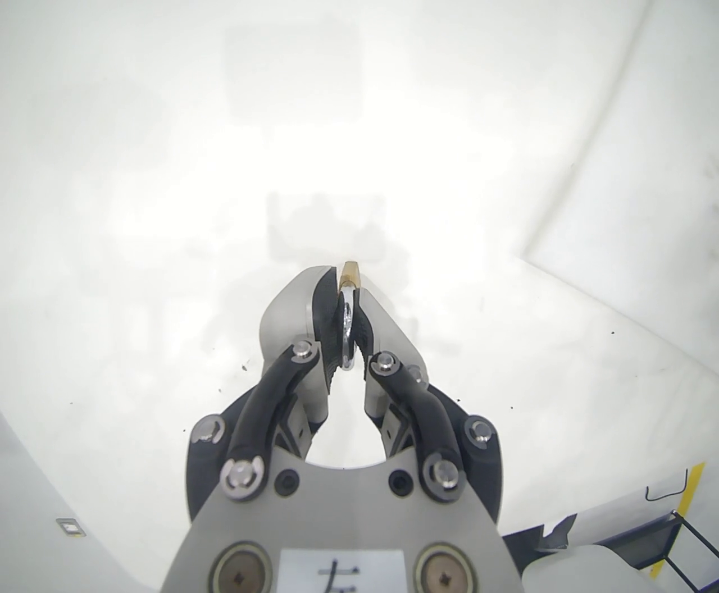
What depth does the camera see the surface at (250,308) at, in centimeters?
17 cm.
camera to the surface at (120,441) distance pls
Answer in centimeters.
20 cm.
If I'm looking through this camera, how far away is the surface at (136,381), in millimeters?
183 mm.
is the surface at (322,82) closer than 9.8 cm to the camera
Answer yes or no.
No.
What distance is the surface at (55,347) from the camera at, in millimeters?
172 mm.
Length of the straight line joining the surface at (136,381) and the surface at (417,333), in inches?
8 in.
